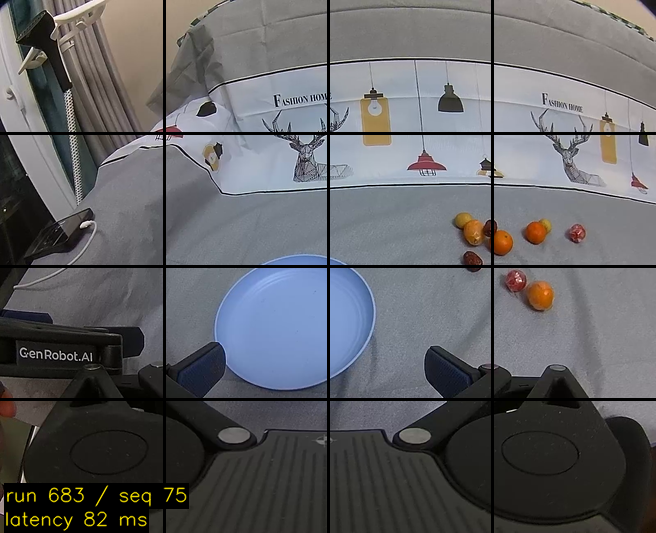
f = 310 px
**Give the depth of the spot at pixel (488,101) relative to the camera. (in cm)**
Approximately 52.2 centimetres.

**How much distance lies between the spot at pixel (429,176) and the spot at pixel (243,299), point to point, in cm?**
Around 42.0 centimetres, point to point.

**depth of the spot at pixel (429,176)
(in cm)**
56.1 centimetres, roughly.

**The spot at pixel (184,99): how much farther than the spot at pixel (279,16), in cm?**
Estimated 21.0 centimetres.

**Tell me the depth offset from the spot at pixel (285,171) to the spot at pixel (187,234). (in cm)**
That's about -12.8 centimetres.

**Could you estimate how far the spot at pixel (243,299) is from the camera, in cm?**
Its depth is about 40.9 centimetres.

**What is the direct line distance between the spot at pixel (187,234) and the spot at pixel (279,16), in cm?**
About 51.8 centimetres, straight-line.

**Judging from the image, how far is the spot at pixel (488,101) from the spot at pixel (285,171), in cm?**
They're about 48.0 centimetres apart.

